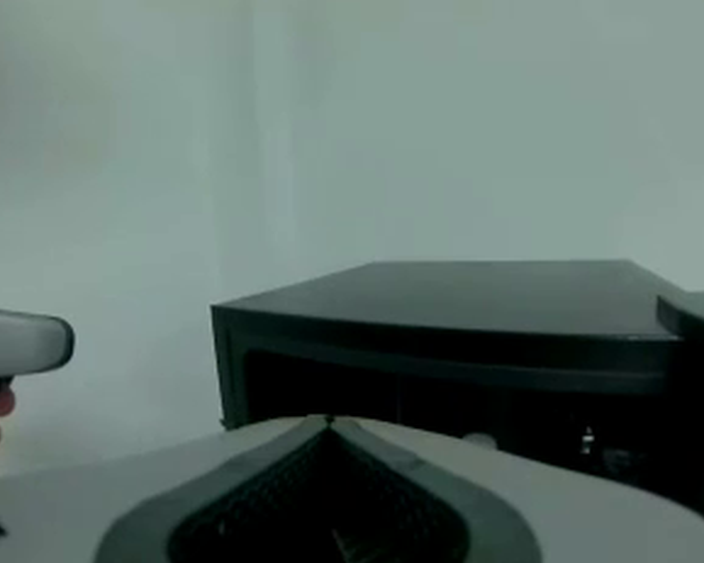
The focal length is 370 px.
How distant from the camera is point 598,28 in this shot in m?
0.381

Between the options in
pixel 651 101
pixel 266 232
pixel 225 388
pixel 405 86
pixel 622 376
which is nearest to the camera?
pixel 622 376

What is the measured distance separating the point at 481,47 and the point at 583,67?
15.0 centimetres

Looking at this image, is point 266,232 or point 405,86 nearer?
point 405,86

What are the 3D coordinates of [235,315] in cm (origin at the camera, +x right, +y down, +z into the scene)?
(-9.8, 3.0, 29.9)

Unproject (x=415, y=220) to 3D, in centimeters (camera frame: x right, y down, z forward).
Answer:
(10.1, -9.6, 57.2)

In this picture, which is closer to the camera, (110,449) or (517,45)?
(517,45)

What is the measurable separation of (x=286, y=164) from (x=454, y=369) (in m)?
0.547

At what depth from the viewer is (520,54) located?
442 millimetres

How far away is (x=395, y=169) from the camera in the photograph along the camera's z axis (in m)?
0.569

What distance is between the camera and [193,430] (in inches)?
26.92

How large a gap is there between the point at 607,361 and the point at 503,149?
396 millimetres

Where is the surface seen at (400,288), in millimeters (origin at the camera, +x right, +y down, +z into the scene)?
(48, 7, 359)

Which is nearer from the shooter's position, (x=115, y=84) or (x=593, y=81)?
(x=593, y=81)

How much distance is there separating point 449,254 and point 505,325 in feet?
1.165

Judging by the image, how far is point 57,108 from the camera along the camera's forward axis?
0.423 metres

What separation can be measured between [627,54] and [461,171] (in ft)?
0.950

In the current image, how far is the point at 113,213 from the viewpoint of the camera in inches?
20.78

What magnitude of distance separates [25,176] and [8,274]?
14.1 centimetres

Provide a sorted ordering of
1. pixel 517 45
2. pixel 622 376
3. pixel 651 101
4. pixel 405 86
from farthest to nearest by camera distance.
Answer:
pixel 405 86 → pixel 517 45 → pixel 651 101 → pixel 622 376

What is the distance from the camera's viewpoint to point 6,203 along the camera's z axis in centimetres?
38.0

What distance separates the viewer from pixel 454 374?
0.713 ft

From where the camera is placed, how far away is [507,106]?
0.469m
